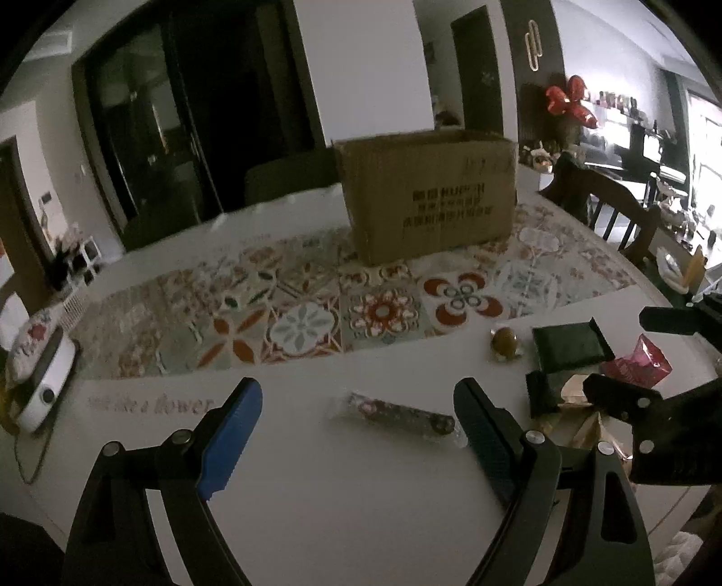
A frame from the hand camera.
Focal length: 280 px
By what amount is pixel (124,285) deeper than pixel (234,343) (mm)?
approximately 233 millimeters
By what amount is pixel (199,144) deeper than pixel (556,305) (mm)?
approximately 971 millimeters
By what amount is pixel (121,346) deeper than pixel (432,327) (mm)?
approximately 68 millimeters
Guess how far pixel (278,378) is from the lens. I need it in mm.
approximately 249 millimeters
How far is pixel (432,327) to pixel (199,144) (mm)?
approximately 1693 millimeters
